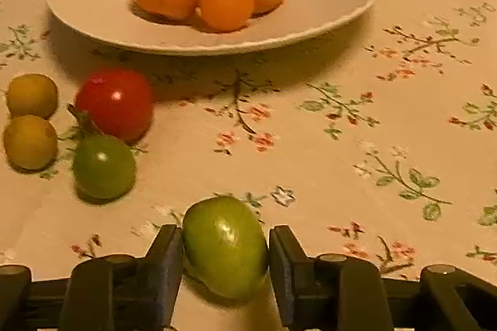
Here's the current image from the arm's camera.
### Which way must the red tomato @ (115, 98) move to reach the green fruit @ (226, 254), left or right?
right

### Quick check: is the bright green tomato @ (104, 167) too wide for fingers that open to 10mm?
yes

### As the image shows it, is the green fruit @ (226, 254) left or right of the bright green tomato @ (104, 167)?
right

